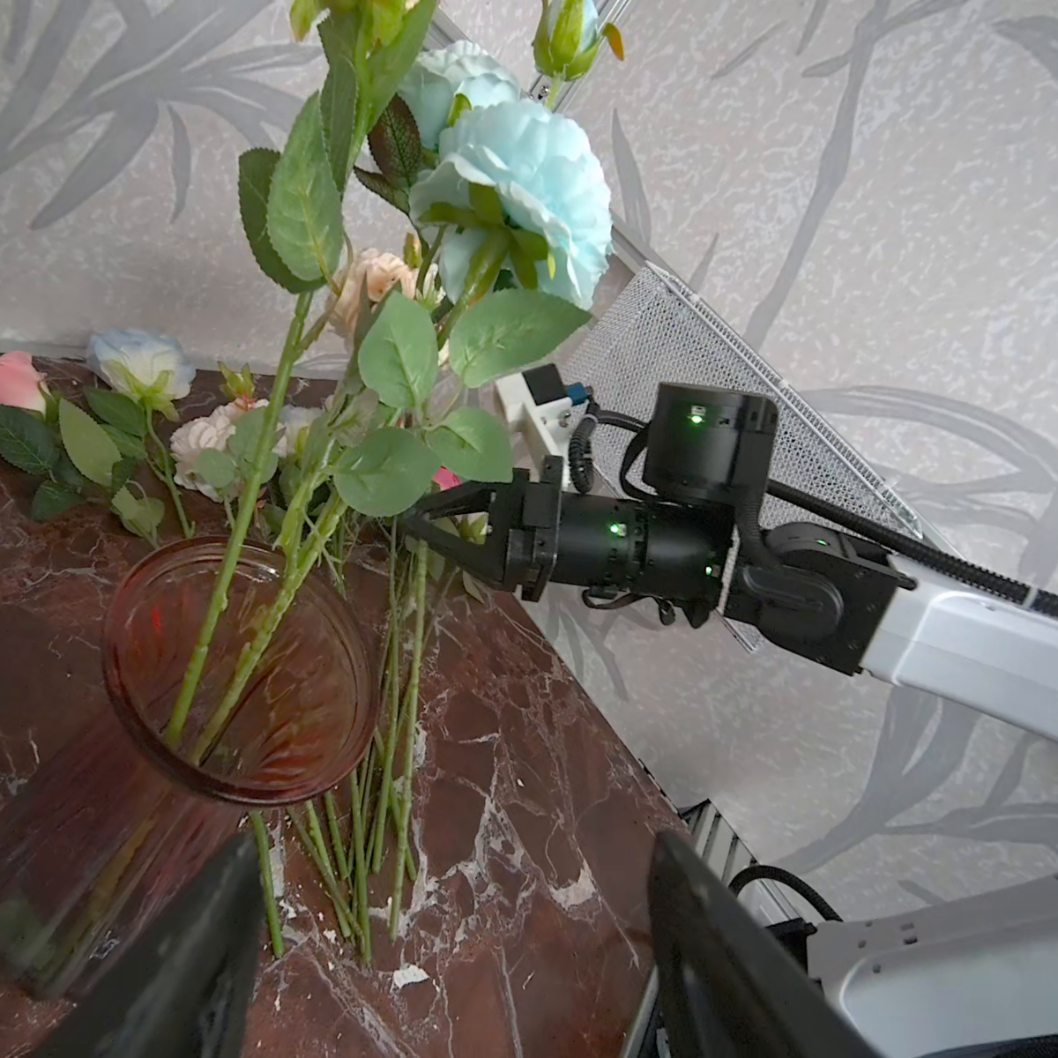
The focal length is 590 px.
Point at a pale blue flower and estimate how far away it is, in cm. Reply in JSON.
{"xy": [517, 148], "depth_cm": 19.3}
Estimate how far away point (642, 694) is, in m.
0.775
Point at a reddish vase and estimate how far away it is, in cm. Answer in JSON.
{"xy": [117, 821], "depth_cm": 22.0}
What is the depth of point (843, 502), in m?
0.598
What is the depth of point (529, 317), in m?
0.206
